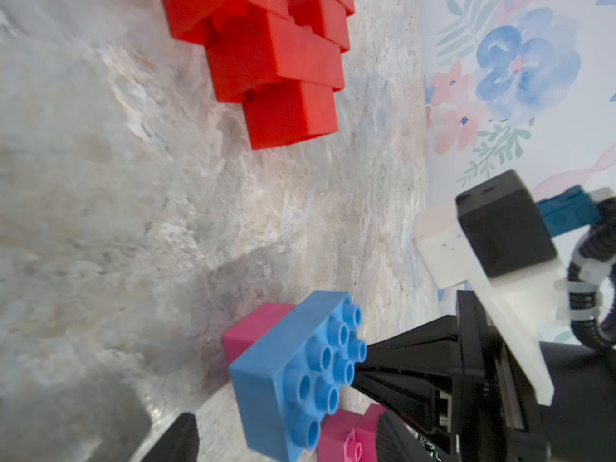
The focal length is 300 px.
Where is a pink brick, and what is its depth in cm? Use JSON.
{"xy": [266, 316], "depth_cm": 12.9}
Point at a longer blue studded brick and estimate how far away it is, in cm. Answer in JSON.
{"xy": [290, 375], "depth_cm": 9.5}
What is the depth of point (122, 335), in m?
0.089
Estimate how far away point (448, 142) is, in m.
0.553
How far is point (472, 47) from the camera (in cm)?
51.1
